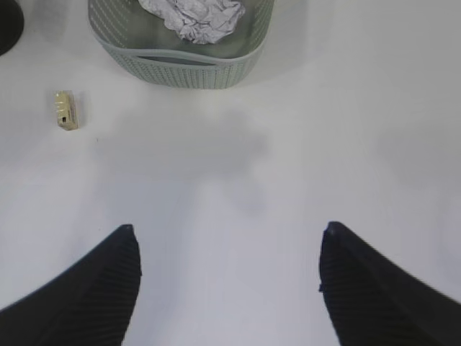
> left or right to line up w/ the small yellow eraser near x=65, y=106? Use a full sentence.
In the photo, the small yellow eraser near x=65, y=106 is found to the left of the gripper.
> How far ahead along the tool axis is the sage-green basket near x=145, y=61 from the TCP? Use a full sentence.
The sage-green basket near x=145, y=61 lies ahead of the gripper tips, along the gripper axis, by 196 mm.
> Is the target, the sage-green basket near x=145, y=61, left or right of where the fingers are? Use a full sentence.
Aligning the TCP with the sage-green basket near x=145, y=61 requires a shift to the left.
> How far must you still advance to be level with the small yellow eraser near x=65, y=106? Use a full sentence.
The approach-axis offset between the TCP and the small yellow eraser near x=65, y=106 is 232 mm.
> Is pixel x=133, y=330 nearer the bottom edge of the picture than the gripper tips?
Yes.
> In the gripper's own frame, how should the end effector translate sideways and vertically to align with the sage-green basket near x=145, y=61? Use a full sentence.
In the gripper frame, pointing the fingers straight at the sage-green basket near x=145, y=61 calls for a shift of 64 mm left and 27 mm up.
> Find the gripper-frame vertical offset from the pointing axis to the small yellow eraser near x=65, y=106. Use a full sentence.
The up/down move of the end effector in its own frame that lines it up with the small yellow eraser near x=65, y=106 is 20 mm down.
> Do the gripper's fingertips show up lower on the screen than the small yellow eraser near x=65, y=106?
Yes.
